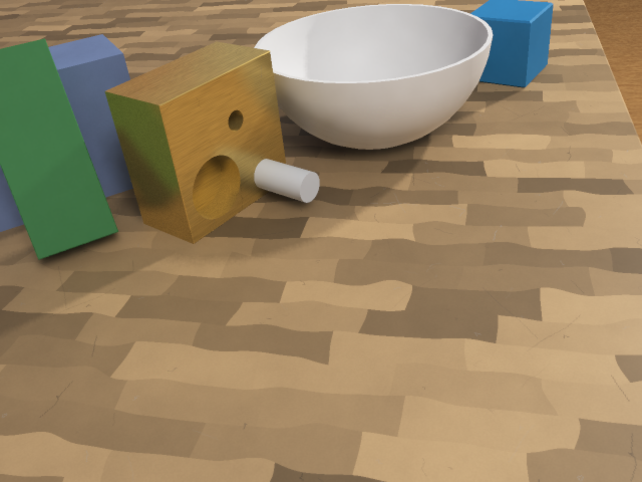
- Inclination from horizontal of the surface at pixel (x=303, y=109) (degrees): 70
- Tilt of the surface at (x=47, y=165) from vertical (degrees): 28
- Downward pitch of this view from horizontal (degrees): 34
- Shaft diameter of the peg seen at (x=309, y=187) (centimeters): 2
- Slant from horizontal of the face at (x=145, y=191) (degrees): 90
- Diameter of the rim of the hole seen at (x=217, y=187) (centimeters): 4
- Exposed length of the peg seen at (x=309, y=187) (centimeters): 4
